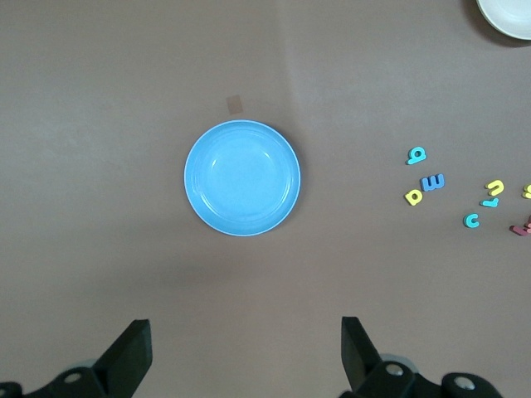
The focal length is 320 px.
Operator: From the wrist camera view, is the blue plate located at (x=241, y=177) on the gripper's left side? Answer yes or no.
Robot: Yes
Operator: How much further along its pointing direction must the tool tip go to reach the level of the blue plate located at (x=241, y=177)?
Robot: 40.9cm
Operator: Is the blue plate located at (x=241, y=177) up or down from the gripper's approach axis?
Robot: Up
